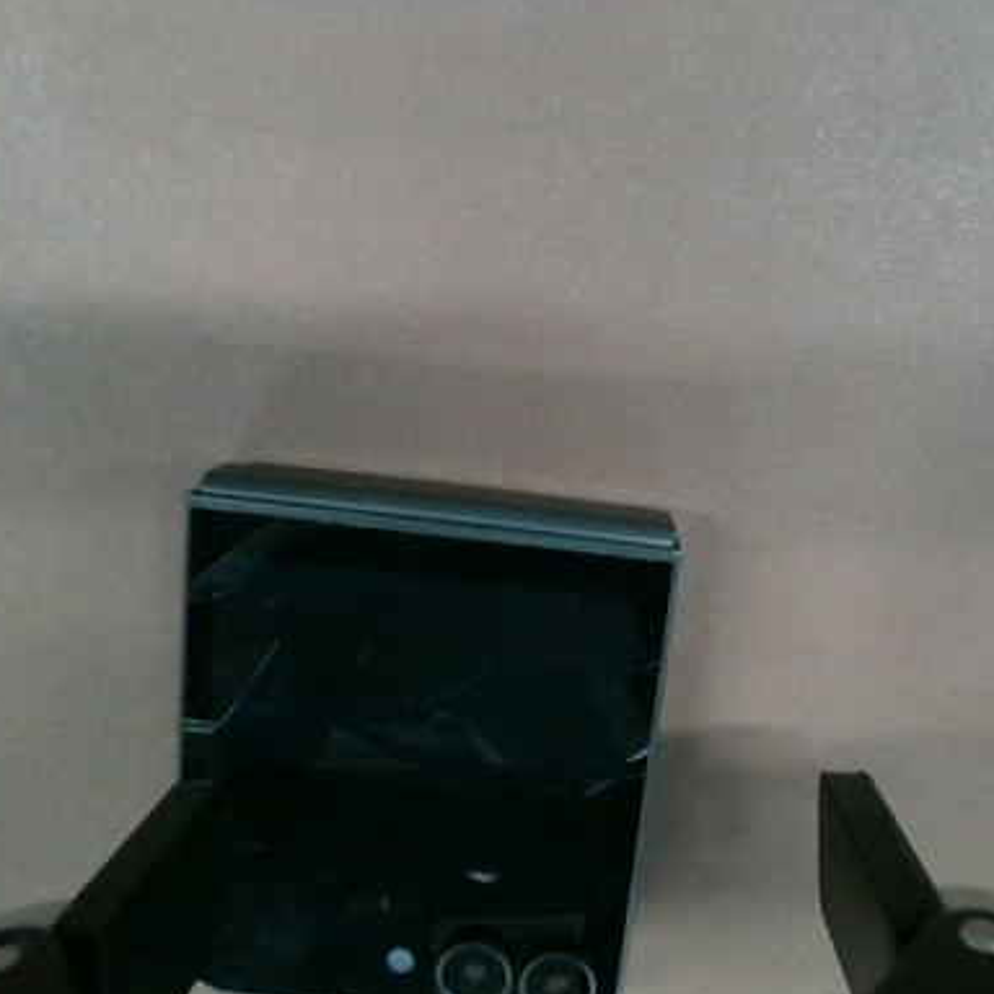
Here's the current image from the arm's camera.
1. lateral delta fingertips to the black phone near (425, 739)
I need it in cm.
1.4 left
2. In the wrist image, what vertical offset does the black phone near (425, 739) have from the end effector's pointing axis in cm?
1.4 up
